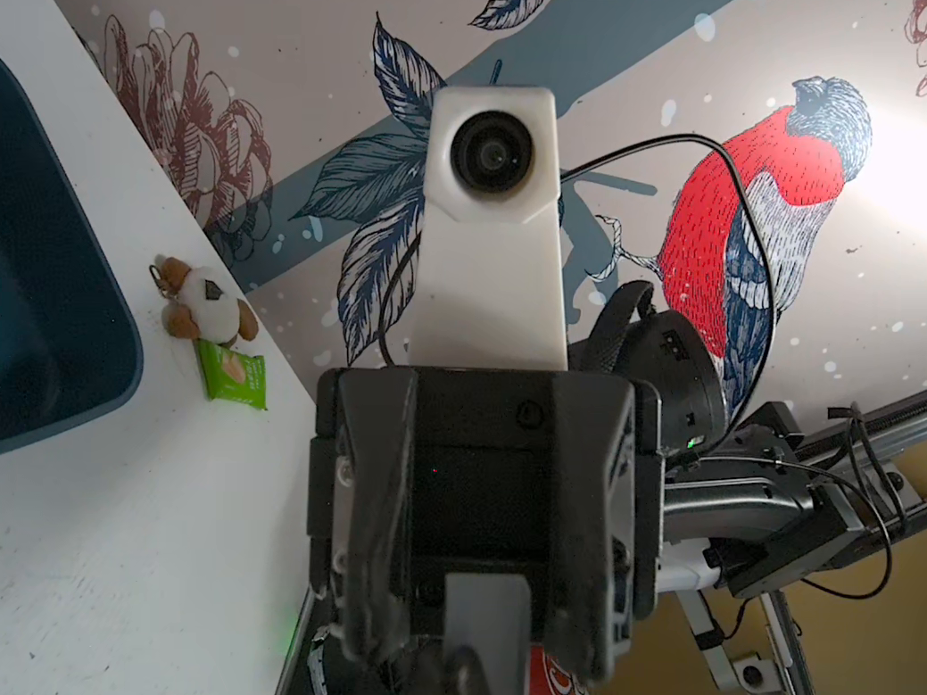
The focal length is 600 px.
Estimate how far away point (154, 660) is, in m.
0.383
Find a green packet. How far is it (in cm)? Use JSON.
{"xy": [233, 373], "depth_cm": 56.4}
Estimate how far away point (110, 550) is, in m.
0.386
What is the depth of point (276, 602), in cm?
51.0
